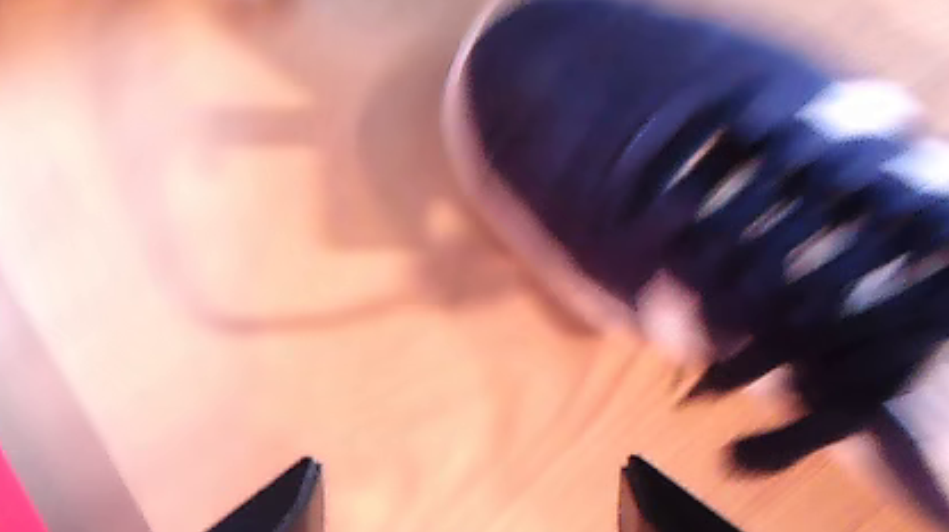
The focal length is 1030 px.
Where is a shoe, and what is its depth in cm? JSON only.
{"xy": [715, 194], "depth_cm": 26.0}
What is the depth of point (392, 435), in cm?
31.6
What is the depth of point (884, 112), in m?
0.279
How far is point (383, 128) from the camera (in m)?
0.327
